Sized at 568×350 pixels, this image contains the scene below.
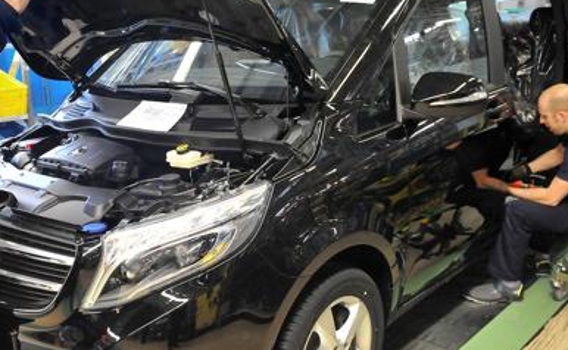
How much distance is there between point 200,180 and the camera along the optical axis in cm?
214

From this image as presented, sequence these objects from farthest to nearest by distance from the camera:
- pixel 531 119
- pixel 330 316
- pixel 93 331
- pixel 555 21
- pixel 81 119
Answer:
pixel 555 21 → pixel 531 119 → pixel 81 119 → pixel 330 316 → pixel 93 331

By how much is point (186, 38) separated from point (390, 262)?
112 cm

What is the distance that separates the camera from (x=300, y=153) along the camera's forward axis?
2117mm

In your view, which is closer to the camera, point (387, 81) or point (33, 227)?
point (33, 227)

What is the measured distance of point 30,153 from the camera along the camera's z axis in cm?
258

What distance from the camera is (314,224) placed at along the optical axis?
2.06 meters

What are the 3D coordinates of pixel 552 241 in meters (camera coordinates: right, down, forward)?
(1.66, 0.42, 4.21)

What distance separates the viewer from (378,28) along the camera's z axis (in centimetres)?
253

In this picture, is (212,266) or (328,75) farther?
(328,75)

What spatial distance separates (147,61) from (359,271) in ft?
4.55

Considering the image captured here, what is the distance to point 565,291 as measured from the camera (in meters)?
3.59

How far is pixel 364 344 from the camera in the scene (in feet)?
7.90

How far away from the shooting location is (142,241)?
1.84m

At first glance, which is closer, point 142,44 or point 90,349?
point 90,349

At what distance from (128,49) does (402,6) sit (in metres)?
1.27

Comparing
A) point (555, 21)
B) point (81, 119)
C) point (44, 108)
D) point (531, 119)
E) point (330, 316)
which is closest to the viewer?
point (330, 316)

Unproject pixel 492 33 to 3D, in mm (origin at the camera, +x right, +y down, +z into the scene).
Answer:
(994, -679, 3269)

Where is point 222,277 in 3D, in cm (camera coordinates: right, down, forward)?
(-17, 28, 183)

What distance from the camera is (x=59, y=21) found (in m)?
2.60

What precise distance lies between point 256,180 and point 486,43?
1742 millimetres

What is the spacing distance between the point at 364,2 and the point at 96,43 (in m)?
1.10

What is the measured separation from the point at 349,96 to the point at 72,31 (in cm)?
115
